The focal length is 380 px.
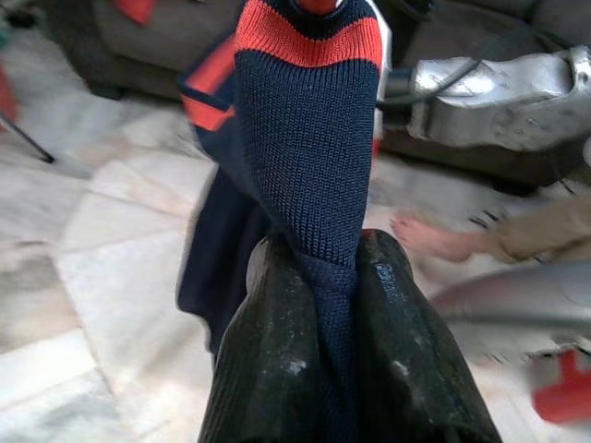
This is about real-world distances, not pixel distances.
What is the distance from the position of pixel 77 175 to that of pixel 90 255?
26.9 centimetres

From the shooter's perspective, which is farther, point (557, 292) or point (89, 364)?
point (89, 364)

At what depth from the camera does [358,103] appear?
0.259 ft

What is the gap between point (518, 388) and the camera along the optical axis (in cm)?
91.8

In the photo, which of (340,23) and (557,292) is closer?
(340,23)

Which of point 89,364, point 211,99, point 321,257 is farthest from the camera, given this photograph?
point 89,364

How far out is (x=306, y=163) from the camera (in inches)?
2.94

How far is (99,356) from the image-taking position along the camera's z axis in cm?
79.7

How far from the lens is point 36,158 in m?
1.055

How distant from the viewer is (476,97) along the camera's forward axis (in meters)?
0.276

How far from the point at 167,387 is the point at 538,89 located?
2.693 ft

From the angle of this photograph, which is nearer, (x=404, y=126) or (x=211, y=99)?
(x=211, y=99)

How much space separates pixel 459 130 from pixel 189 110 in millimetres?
210

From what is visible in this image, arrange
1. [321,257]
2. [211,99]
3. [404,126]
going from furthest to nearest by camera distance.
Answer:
[404,126], [211,99], [321,257]

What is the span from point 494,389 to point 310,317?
3.432 feet

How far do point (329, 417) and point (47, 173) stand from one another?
3.964 ft

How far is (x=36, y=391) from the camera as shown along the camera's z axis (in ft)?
2.422

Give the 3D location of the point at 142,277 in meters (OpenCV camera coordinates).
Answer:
(-0.384, 0.136, 0.915)

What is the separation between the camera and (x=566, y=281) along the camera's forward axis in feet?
1.094

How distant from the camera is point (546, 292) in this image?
344 mm

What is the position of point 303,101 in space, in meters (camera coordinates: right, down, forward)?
(0.001, -0.025, 0.077)

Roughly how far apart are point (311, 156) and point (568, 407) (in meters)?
1.062

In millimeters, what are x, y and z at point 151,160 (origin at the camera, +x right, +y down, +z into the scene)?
(-448, -190, 1133)
